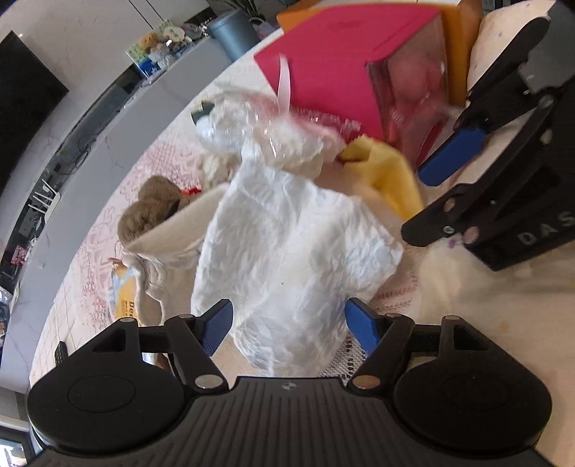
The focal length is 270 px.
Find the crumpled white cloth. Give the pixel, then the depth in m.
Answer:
(288,252), 0.145 m

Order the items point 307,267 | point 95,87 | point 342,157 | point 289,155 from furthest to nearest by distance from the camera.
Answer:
point 95,87
point 342,157
point 289,155
point 307,267

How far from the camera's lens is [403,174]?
0.536ft

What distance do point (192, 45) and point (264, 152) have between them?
5.908 ft

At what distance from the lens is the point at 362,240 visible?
138mm

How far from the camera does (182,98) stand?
4.696 ft

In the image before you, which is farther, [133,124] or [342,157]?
[133,124]

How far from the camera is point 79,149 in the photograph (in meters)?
1.278

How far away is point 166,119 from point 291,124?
1.626m

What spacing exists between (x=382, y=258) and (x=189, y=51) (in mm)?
1798

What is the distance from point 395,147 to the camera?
0.170 metres

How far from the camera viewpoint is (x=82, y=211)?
1264 millimetres

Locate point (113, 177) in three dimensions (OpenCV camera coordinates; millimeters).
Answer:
(-1055, -386, 1338)

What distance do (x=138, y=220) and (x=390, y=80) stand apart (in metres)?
0.204

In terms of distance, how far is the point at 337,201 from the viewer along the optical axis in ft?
0.465

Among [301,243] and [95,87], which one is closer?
[301,243]

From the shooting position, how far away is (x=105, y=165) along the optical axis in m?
1.273

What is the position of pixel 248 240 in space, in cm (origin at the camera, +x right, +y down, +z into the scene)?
(-2.2, 0.0, 15.0)
